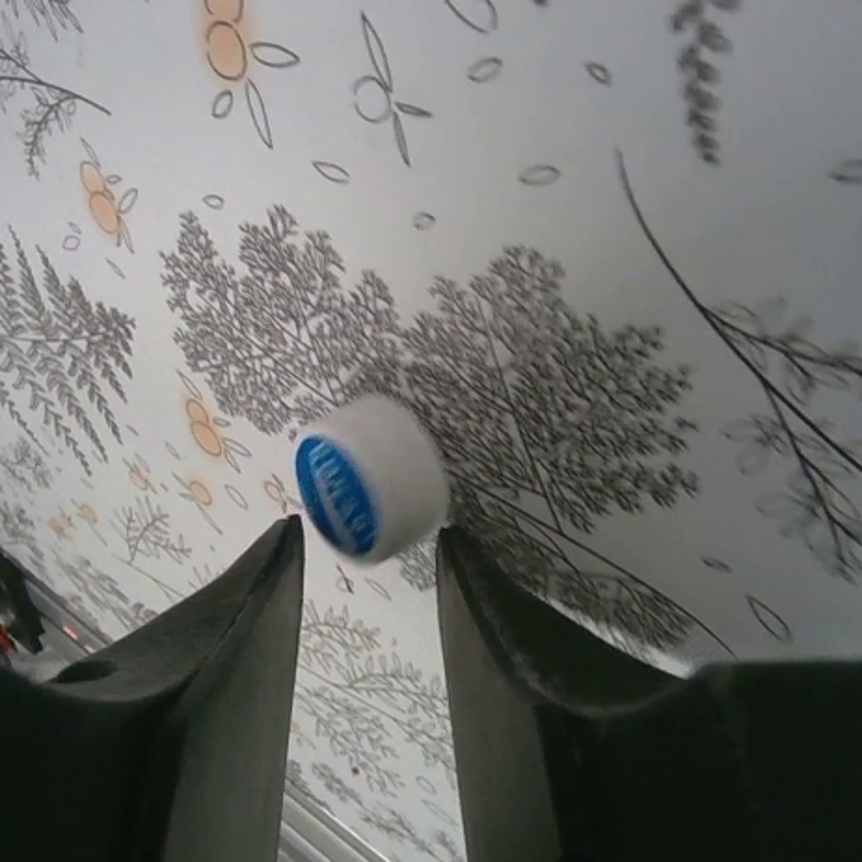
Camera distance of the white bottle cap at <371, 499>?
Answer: approx. 0.132 m
